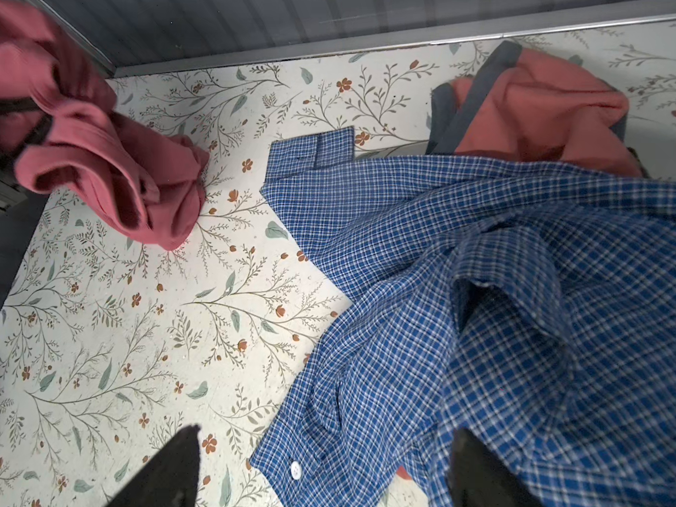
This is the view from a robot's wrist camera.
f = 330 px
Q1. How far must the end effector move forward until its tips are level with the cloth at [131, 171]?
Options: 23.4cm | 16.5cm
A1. 23.4cm

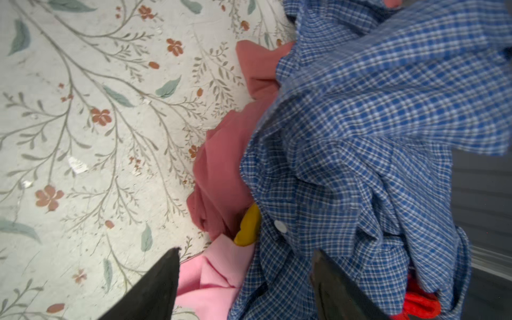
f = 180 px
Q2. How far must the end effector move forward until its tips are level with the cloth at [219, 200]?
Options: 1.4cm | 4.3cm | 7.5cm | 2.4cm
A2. 7.5cm

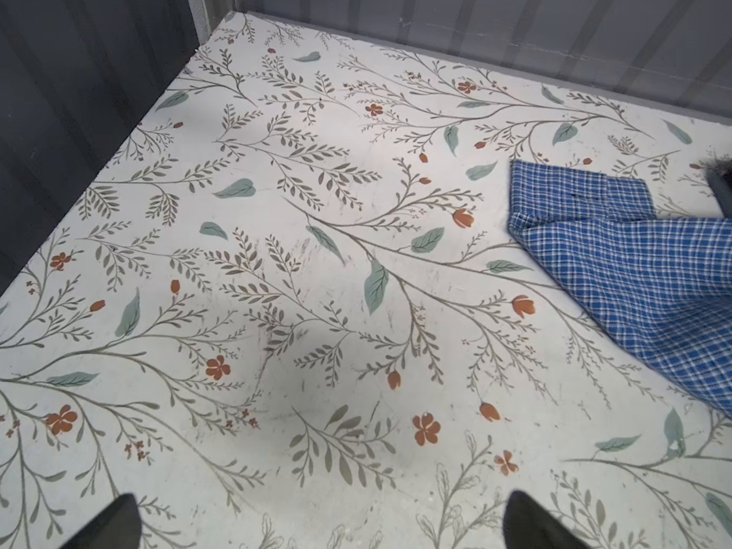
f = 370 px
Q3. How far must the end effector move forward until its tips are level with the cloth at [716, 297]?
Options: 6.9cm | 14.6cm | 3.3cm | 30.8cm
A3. 14.6cm

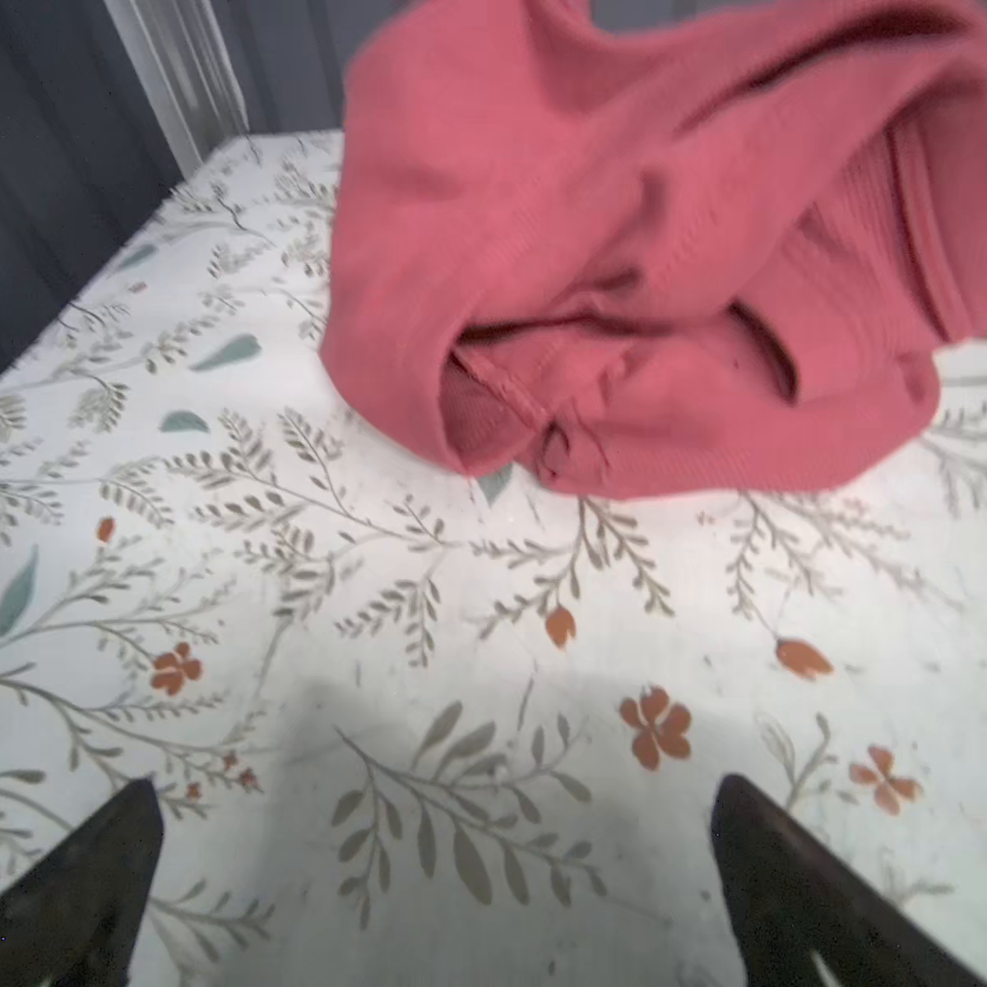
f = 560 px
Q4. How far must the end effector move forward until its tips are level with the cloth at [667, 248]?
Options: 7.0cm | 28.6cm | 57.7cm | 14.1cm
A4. 7.0cm

